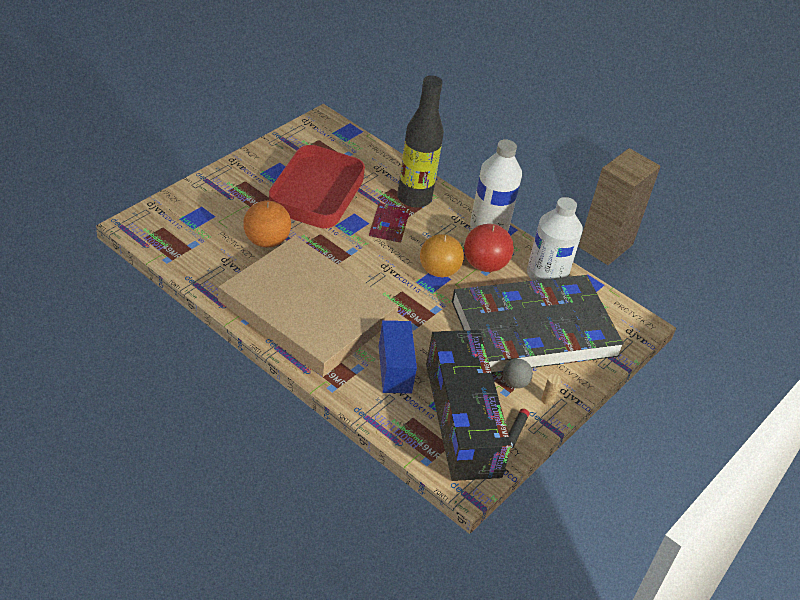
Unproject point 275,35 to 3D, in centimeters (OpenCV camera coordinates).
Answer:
(-43.5, -92.4, 389.0)

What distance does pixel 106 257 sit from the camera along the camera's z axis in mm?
3022

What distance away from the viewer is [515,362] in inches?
62.23

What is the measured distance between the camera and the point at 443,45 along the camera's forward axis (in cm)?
396.6

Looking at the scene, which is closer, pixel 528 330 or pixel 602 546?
pixel 528 330

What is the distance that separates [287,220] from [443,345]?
34.8cm

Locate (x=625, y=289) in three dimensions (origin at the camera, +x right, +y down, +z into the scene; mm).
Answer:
(641, -30, 3166)

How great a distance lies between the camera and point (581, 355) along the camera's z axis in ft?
5.40

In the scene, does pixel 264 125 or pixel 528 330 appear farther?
pixel 264 125

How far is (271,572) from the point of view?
7.877 ft

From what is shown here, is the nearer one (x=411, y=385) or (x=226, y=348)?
(x=411, y=385)

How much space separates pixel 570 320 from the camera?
5.490 ft

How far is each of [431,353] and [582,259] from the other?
1.74 m

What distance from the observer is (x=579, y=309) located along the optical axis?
5.552 ft

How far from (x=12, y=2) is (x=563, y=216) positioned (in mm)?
2834

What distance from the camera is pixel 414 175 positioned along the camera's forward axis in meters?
1.81

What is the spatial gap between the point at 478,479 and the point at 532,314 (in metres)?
0.31
